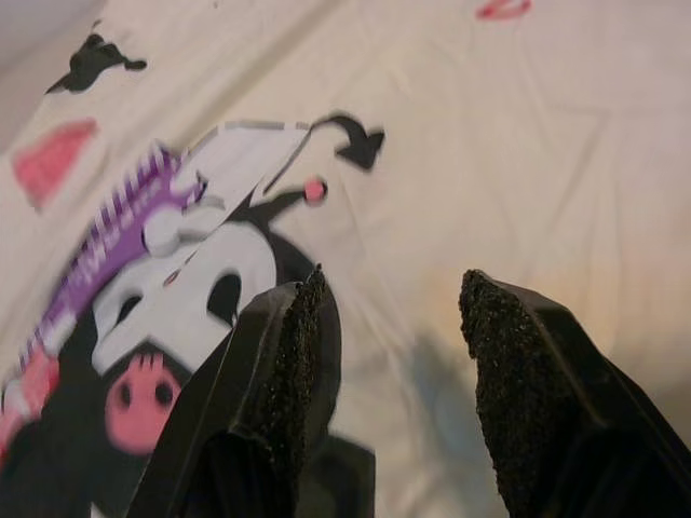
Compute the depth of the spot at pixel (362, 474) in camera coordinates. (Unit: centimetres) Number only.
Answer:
14.8
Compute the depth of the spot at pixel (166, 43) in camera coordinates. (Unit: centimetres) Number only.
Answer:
40.9
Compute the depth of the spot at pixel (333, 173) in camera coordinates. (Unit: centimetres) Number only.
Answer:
19.8
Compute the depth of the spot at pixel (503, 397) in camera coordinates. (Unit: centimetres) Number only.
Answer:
8.2
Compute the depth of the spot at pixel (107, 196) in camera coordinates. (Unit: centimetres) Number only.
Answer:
28.1
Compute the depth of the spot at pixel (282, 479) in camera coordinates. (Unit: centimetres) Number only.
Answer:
6.8
